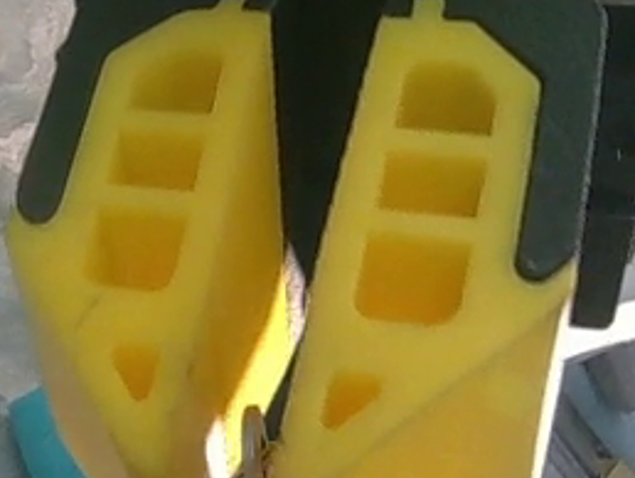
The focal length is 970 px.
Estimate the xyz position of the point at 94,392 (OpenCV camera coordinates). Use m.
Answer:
(-0.022, 0.015, 0.094)

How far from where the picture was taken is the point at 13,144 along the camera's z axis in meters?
0.44

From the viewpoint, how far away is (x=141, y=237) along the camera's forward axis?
0.349ft

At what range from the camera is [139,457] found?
0.09 metres

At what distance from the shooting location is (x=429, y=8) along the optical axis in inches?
4.66

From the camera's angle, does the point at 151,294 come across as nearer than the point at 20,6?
Yes

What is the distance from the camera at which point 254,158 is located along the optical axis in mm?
117

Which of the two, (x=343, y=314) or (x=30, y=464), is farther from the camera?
(x=30, y=464)

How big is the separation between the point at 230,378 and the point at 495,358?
0.113ft

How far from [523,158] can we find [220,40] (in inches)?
1.55

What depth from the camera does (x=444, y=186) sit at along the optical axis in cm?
10.7

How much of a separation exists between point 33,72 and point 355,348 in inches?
16.58

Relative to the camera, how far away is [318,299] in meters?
0.10

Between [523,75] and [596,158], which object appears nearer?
[523,75]

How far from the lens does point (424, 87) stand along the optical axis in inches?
4.49

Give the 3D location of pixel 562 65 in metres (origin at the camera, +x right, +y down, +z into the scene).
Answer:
(0.027, -0.019, 0.111)

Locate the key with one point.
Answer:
(249, 457)
